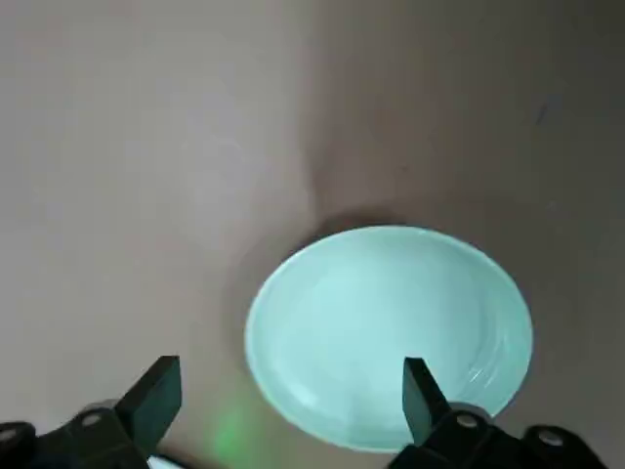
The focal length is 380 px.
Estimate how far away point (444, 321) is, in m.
0.280
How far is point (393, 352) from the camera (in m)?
0.297
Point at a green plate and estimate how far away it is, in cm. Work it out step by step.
Pixel: (391, 333)
Edge pixels: (256, 382), (516, 288)
Apparent size = √((516 − 256)² + (382 − 288)²) = 276 px
Real size ≈ 20.2 cm
Depth = focal length × real size / apparent size = 380 × 20.2 / 276 = 27.8 cm
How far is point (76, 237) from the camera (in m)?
0.282
